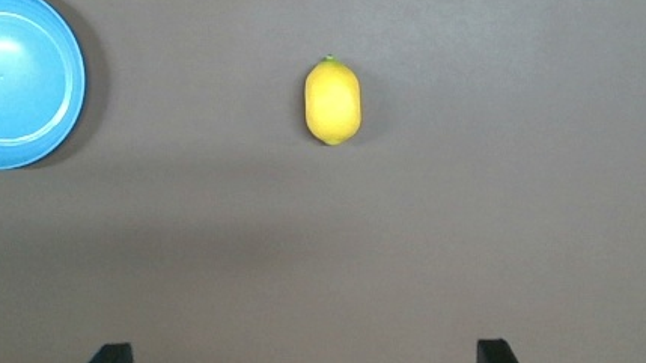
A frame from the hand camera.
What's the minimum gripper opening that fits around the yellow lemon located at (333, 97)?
5.3 centimetres.
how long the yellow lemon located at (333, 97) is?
9.1 centimetres.
